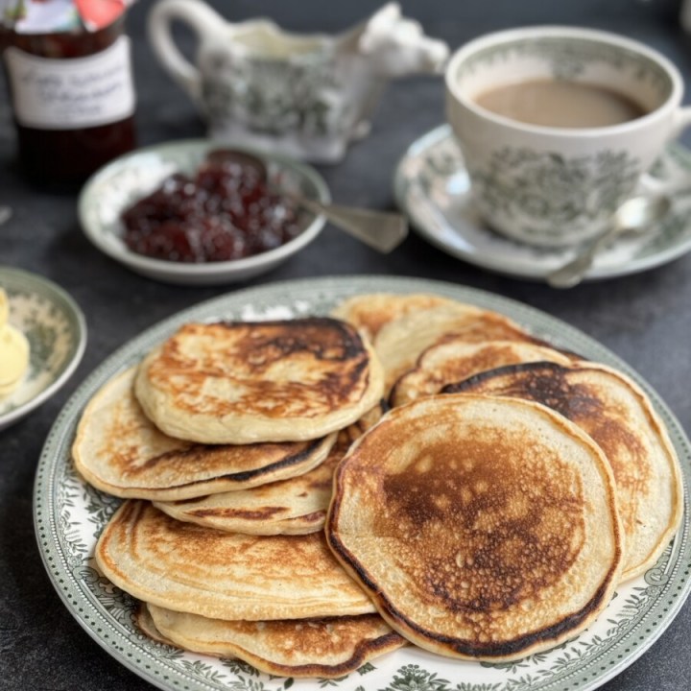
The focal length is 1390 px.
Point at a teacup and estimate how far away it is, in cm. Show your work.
Position in the image: (554, 151)
Opposite edges: (465, 164), (680, 76)
Size in pixels = √((680 − 465)² + (164 − 76)²) = 232 px
True size ≈ 10.0 cm
Depth = focal length × true size ÷ size in pixels = 1390 × 10.0 ÷ 232 = 59.9 cm
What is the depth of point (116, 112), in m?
0.645
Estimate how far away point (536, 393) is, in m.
0.484
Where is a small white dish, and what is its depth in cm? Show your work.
Position in the image: (150, 178)
Opposite edges: (79, 204), (322, 218)
Size in pixels = √((322 − 79)² + (218 − 204)²) = 243 px
True size ≈ 11.2 cm
Depth = focal length × true size ÷ size in pixels = 1390 × 11.2 ÷ 243 = 64.1 cm
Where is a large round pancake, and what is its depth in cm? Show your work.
Position in the image: (478, 524)
Opposite edges: (337, 475), (619, 573)
Size in pixels = √((619 − 337)² + (573 − 475)²) = 299 px
True size ≈ 9.6 cm
Depth = focal length × true size ÷ size in pixels = 1390 × 9.6 ÷ 299 = 44.6 cm
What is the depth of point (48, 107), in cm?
63.2
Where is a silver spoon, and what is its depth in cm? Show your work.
Position in the image: (336, 215)
Opposite edges: (211, 152), (401, 242)
Size in pixels = √((401 − 211)² + (242 − 152)²) = 210 px
True size ≈ 9.4 cm
Depth = focal length × true size ÷ size in pixels = 1390 × 9.4 ÷ 210 = 62.2 cm
